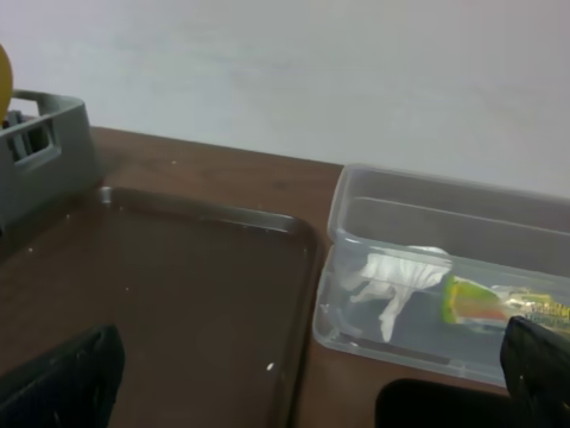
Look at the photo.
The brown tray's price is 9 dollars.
1. Camera-wise, the spot at pixel (x=565, y=275) or the spot at pixel (x=227, y=375), which is closer?
The spot at pixel (x=227, y=375)
2. Camera-to-spot at pixel (x=102, y=132) range?
Roughly 66.4 cm
3. Can you tell how far the spot at pixel (x=559, y=89) is from the camera?
Roughly 49.2 cm
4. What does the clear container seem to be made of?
Transparent plastic
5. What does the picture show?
A brown tray, a grey basket and a clear container holding a crumpled white item and a colourful wrapper sit on a brown table, with dark gripper parts at the bottom edge.
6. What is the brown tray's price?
9 dollars
7. the depth at the brown tray located at (x=166, y=299)?
Roughly 33.7 cm
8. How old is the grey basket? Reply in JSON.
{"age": null, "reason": "can't tell from the photo"}
